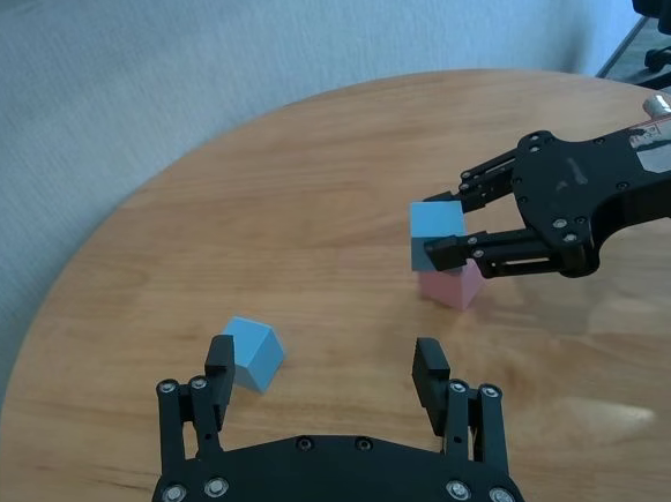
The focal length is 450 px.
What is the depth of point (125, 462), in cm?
26.7
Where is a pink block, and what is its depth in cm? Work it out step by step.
Location: (456, 287)
Edge pixels: (422, 295), (483, 280)
Apparent span = √((483 - 422)² + (295 - 280)²) = 63 px
Physical span ≈ 3.9 cm
Depth = focal length · physical span / apparent span = 450 · 3.9 / 63 = 27.9 cm
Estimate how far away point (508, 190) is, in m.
0.27
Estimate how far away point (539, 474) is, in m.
0.20
